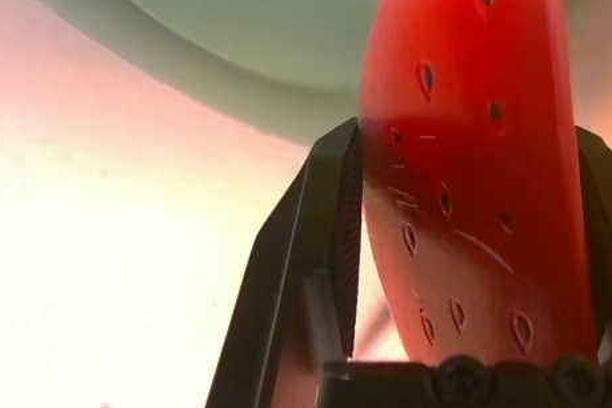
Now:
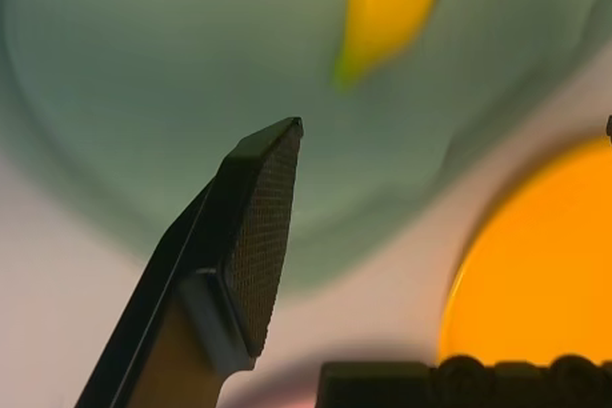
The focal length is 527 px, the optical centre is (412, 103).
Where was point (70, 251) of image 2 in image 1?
[214, 147]
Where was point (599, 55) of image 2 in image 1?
out of view
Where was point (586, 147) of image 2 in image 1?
out of view
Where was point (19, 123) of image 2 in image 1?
[122, 20]
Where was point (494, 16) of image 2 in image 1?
out of view
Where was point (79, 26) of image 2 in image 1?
out of view
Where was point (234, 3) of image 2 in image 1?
out of view
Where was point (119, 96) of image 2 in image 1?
out of view
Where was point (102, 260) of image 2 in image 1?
[248, 151]
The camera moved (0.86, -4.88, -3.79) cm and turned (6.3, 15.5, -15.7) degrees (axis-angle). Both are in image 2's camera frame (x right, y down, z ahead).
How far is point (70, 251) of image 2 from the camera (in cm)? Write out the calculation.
In image 1: (214, 147)
Lens distortion: small
Without the rotation = (214, 147) rotated by (-6.3, -15.5, 15.7) degrees = (12, 131)
Parallax in y = 131 − 251 = -120 px
Pixels from centre = 131 − 103 = 28 px
Depth = (focal length × move down − pixels from centre × move ahead) / parallax = (527 × (-4.88) − 28 × (-3.79)) / (-120) = (-2571.76 − (-106.12)) / (-120) = -2465.64 / (-120) = 20.5 cm
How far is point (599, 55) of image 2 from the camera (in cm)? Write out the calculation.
In image 1: out of view, so can't triangulate
Depth by eye ≈ 27.4 cm
